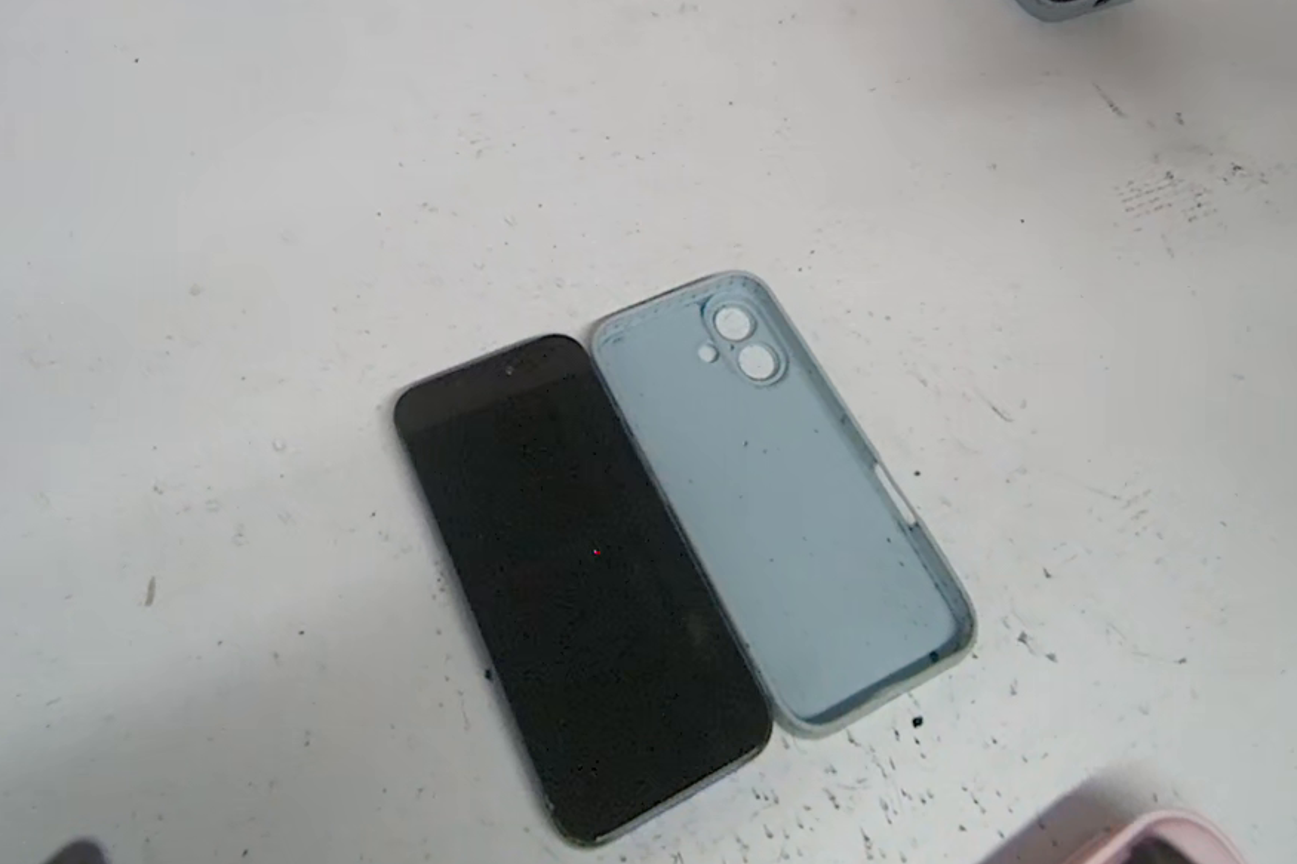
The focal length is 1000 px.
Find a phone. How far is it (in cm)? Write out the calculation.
Pixel: (627, 680)
Edges: (497, 353), (674, 801)
Apparent span = sqrt((674 - 497)**2 + (801 - 353)**2) = 482 px
Physical span ~ 14.7 cm
Depth = focal length * physical span / apparent span = 1000 * 14.7 / 482 = 30.5 cm
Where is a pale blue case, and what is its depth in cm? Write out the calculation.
Pixel: (835, 581)
Edges: (679, 288), (893, 694)
Apparent span = sqrt((893 - 679)**2 + (694 - 288)**2) = 459 px
Physical span ~ 15.3 cm
Depth = focal length * physical span / apparent span = 1000 * 15.3 / 459 = 33.3 cm
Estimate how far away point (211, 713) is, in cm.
28.6
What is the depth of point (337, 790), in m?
0.28
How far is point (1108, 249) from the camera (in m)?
0.43
